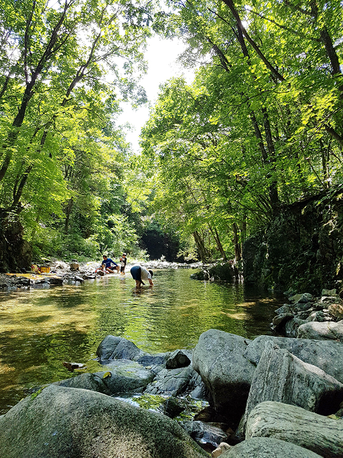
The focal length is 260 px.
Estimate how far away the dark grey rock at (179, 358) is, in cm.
393.4
